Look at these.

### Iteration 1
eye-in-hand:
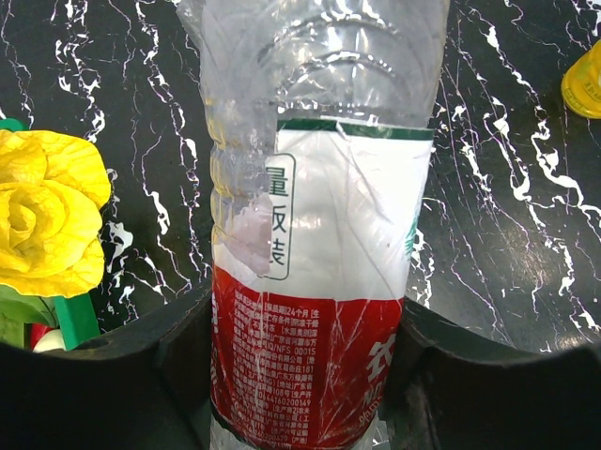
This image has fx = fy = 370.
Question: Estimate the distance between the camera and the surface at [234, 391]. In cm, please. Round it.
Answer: 9cm


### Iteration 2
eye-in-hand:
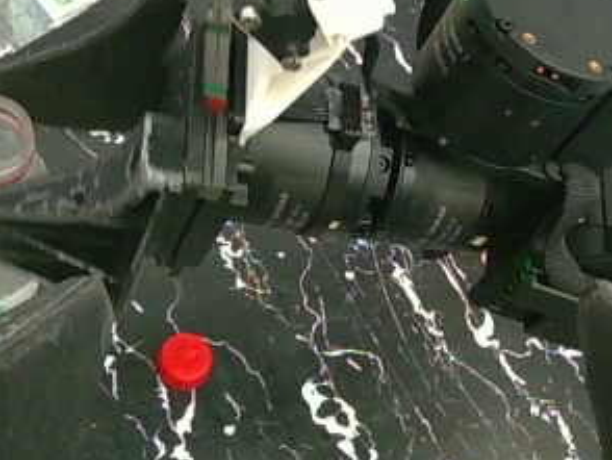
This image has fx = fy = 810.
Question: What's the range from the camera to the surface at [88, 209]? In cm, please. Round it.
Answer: 25cm

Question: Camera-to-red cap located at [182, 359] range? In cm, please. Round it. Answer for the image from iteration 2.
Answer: 49cm

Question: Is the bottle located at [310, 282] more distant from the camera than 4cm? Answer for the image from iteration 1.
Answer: yes


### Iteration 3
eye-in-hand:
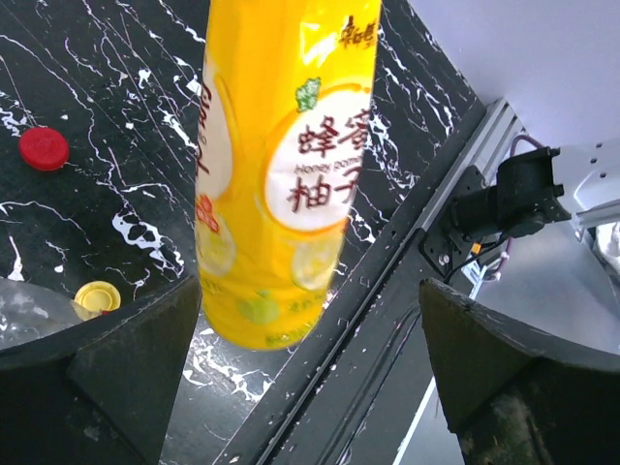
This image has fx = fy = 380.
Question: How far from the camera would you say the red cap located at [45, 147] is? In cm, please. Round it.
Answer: 29cm


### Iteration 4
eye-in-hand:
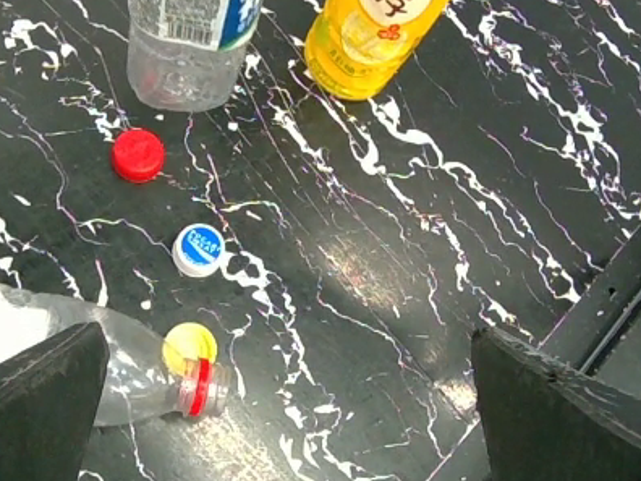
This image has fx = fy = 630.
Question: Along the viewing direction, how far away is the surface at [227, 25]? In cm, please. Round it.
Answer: 31cm

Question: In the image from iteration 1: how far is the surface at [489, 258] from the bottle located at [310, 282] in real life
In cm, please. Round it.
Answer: 35cm

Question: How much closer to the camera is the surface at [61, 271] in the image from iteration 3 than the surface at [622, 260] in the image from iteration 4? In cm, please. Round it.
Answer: 23cm

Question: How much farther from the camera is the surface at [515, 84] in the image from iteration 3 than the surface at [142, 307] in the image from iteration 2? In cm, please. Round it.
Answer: 17cm

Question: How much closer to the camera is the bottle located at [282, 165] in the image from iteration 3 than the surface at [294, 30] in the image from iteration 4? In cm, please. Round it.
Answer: 35cm

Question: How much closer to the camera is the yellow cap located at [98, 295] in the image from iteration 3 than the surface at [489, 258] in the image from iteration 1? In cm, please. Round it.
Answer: 8cm

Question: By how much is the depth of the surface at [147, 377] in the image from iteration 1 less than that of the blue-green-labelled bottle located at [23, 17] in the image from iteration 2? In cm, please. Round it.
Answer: 47cm

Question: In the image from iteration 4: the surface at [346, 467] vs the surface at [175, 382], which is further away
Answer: the surface at [346, 467]

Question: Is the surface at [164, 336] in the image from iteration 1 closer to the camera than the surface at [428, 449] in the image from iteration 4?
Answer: yes

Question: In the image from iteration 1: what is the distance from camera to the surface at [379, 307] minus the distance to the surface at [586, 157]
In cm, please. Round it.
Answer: -30cm

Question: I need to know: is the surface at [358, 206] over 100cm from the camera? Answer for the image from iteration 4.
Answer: no

